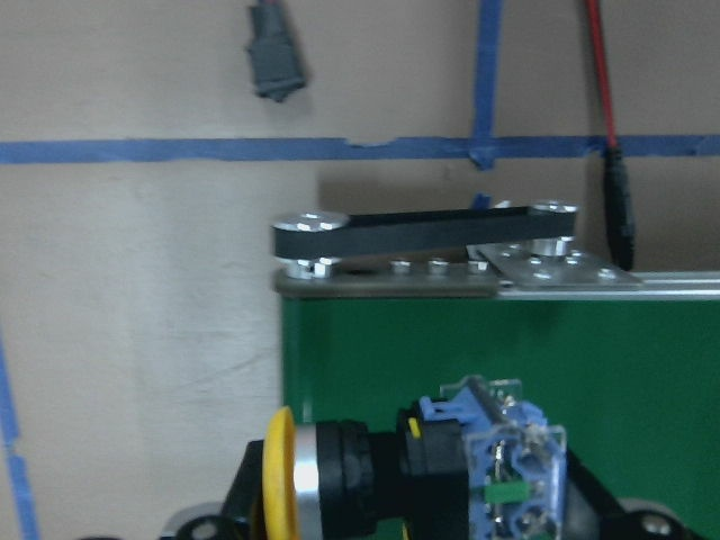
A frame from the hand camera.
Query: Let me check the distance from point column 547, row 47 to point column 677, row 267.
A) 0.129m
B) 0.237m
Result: A
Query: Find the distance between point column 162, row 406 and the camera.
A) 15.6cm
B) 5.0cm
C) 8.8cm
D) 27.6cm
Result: D
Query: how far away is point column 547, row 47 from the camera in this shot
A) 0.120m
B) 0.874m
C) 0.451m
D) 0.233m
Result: D
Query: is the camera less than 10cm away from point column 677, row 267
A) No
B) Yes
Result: A
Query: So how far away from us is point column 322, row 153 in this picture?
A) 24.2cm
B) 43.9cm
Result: A
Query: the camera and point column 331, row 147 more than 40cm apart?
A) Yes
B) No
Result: B
